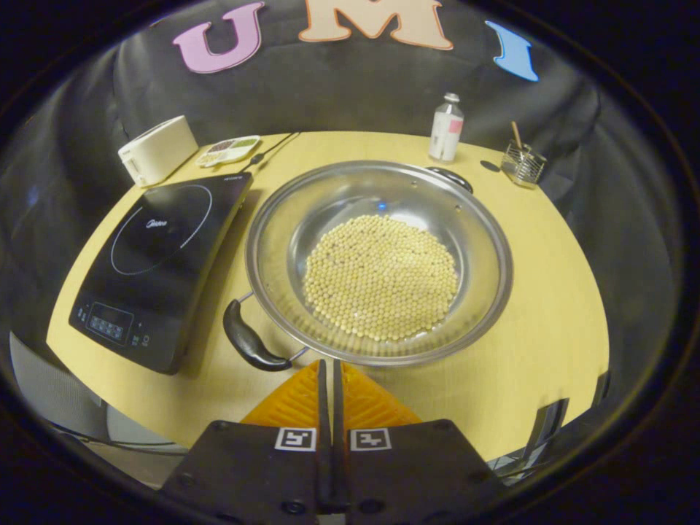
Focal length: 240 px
Which object lies further away from the lens, the spot at pixel (368, 335) or the spot at pixel (252, 430)? Answer in a sentence. Between the spot at pixel (368, 335) and the spot at pixel (252, 430), the object deeper in the scene is the spot at pixel (368, 335).
Distance of the spot at pixel (509, 262) from camera < 50 centimeters? Yes
Not the pixel distance, the real one: how far is the spot at pixel (509, 262) from the spot at pixel (380, 363)? Answer in a sentence. The vector from the spot at pixel (509, 262) to the spot at pixel (380, 363) has a length of 17.0 centimeters.
How far is the spot at pixel (243, 115) from me, looking through this camera? Answer in a sentence. In this image, the depth of the spot at pixel (243, 115) is roughly 51.2 centimeters.
